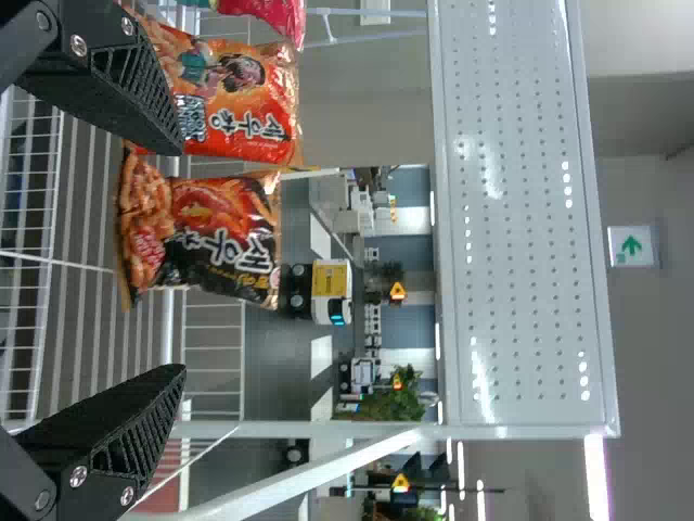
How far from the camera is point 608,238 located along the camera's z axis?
2316 millimetres

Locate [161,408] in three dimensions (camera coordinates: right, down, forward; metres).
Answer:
(-0.053, 0.042, 0.118)

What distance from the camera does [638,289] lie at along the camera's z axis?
229.0 cm

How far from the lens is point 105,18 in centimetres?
10.8

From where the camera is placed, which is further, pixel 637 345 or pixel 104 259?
pixel 637 345

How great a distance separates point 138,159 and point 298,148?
192mm

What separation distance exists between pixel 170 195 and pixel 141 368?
8.07 inches

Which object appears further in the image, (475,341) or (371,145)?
(371,145)

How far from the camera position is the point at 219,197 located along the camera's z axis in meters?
0.470

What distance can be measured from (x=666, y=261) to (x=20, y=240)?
8.941 ft

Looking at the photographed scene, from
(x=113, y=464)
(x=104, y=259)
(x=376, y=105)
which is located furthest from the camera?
(x=376, y=105)

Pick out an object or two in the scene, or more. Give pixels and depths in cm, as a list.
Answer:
- black-and-orange bag [201,234]: 45.7 cm

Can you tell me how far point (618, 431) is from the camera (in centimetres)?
47.8

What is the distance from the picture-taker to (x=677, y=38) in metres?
1.503

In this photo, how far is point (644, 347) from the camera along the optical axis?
2.271 m

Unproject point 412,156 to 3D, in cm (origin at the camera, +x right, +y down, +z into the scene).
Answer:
(31.5, -52.6, 222.0)

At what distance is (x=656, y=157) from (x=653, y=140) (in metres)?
0.275

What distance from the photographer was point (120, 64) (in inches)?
4.54
